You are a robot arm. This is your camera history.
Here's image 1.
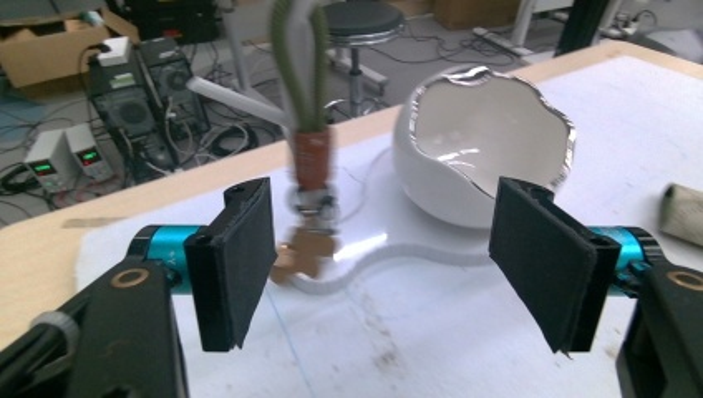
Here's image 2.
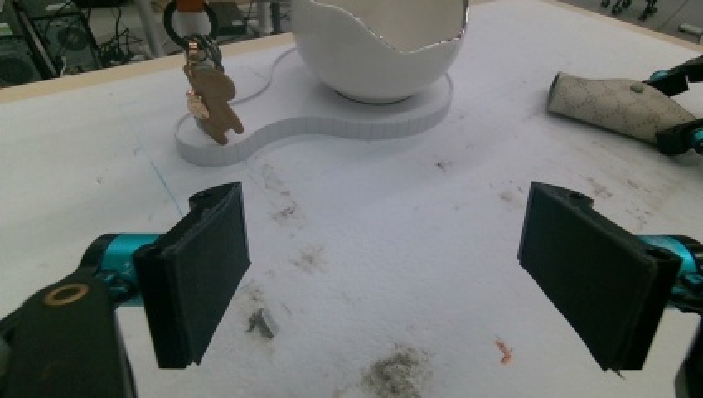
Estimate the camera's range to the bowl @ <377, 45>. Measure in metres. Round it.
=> 0.24
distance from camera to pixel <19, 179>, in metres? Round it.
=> 0.23
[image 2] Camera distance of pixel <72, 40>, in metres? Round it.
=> 1.24
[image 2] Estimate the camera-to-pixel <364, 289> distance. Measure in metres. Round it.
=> 0.19
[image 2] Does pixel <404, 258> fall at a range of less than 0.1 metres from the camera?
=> No.
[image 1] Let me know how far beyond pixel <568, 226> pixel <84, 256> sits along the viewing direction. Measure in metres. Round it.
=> 0.22
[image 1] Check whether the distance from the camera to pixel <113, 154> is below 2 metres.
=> Yes.
